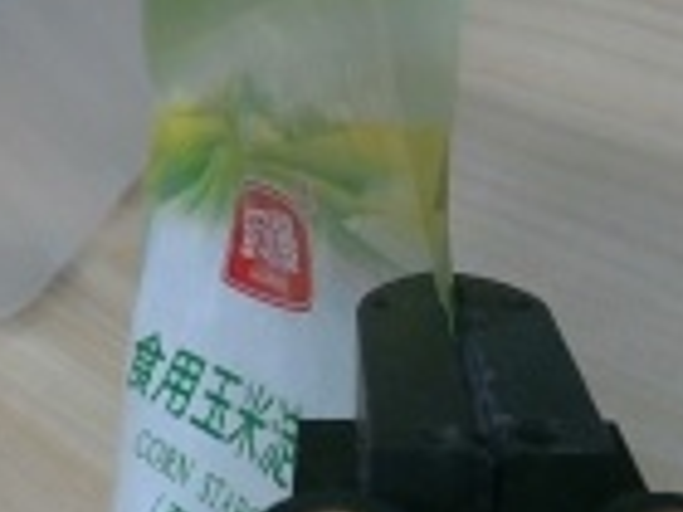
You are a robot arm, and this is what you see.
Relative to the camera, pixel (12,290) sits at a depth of 29.1 cm.
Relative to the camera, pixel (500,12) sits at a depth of 31.2 cm.
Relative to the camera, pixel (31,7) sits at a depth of 24.3 cm.
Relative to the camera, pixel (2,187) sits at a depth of 26.6 cm.
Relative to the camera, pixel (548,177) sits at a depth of 28.0 cm.
